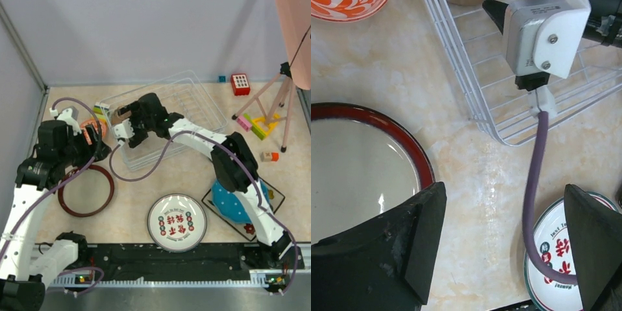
How far would the fingers have to move in a straight line to touch the red-rimmed plate at (327, 176)? Measure in cm.
24.3

